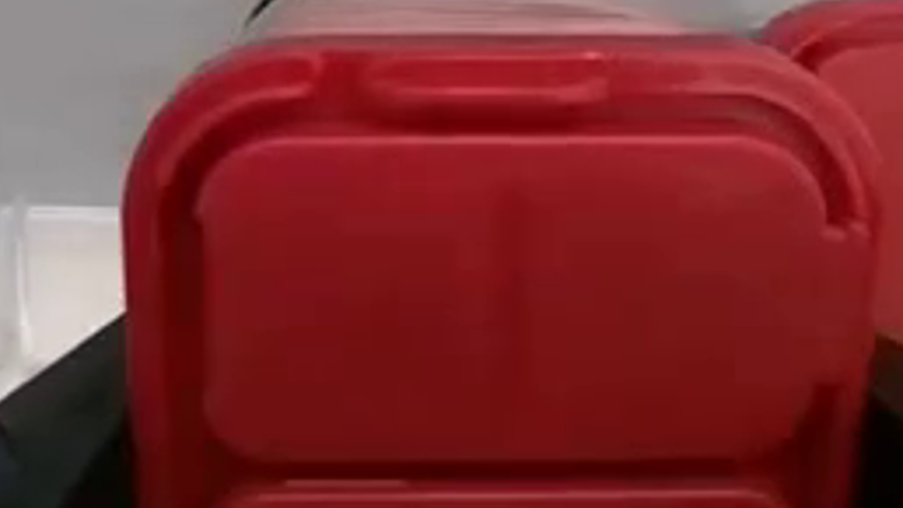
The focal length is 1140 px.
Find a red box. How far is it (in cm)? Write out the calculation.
Pixel: (502, 215)
Endpoints: (131, 359), (866, 359)
Size in pixels = 866 − 131 = 735 px
Real size ≈ 4.7 cm
Depth = focal length × real size / size in pixels = 1140 × 4.7 / 735 = 7.3 cm
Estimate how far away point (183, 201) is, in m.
0.07
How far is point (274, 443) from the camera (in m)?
0.07
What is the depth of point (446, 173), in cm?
7.0
